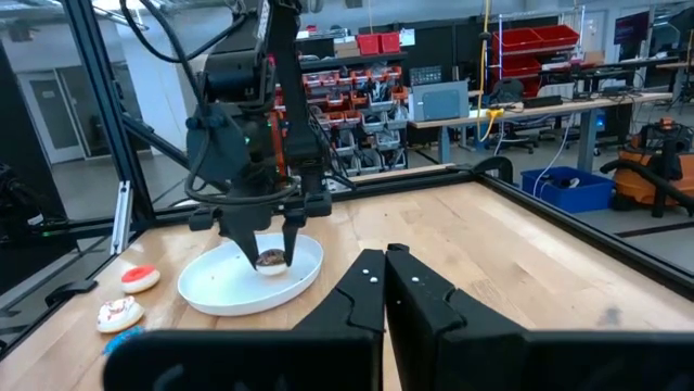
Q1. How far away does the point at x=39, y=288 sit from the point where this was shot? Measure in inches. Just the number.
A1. 80.3

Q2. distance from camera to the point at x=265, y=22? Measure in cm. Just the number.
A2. 44.9

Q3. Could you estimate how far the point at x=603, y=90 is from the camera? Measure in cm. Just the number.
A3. 256.8

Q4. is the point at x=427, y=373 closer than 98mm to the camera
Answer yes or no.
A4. yes

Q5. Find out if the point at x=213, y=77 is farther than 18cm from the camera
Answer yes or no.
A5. yes

